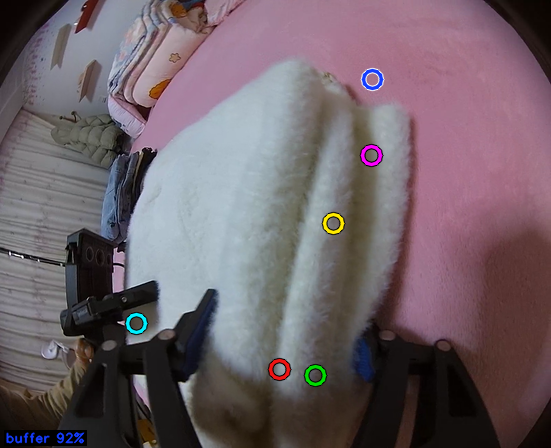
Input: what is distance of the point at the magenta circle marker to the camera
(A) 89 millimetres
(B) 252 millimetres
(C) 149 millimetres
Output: (A)
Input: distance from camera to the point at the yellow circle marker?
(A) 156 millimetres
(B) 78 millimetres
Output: (B)
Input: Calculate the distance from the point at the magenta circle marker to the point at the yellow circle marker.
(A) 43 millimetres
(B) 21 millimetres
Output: (A)
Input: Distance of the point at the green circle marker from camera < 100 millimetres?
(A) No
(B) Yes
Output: (B)
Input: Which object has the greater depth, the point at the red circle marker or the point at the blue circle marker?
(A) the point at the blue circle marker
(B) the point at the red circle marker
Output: (A)
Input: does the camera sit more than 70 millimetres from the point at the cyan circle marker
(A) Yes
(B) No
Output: (A)
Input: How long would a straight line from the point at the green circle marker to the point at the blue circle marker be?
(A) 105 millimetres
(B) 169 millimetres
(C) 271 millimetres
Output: (B)
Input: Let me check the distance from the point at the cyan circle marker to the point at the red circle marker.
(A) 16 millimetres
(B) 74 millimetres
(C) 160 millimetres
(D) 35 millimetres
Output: (C)
